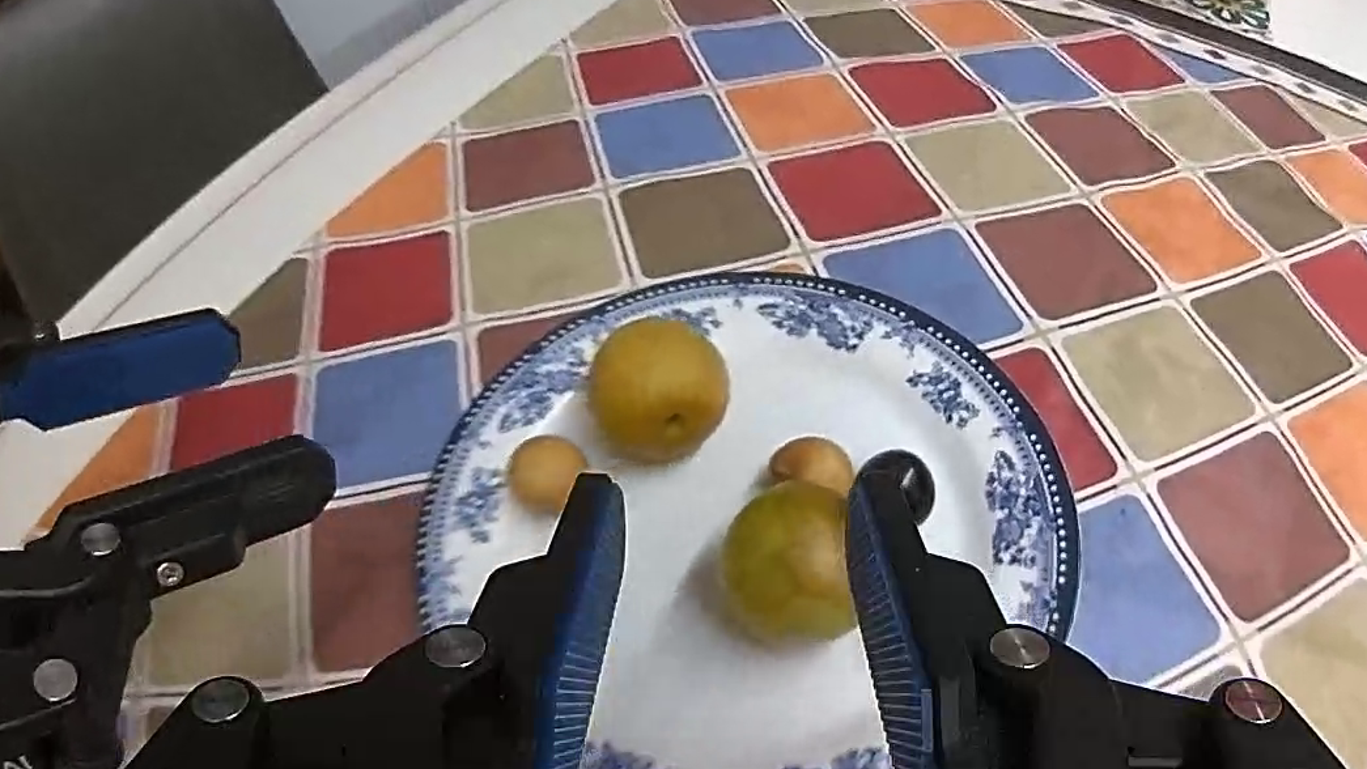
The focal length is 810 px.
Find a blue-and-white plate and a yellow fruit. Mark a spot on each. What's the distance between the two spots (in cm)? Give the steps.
Blue-and-white plate: at (733, 744), depth ≈ 20.5 cm
Yellow fruit: at (659, 379), depth ≈ 25.6 cm
Offset in the image plane ≈ 10.4 cm
Depth offset = 25.6 - 20.5 = 5.1 cm
Distance = √(offset in the image plane² + depth offset²) = √(10.4² + 5.1²) = 11.6 cm
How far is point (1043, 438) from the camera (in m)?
0.264
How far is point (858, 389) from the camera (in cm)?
29.6
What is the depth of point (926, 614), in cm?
8.7
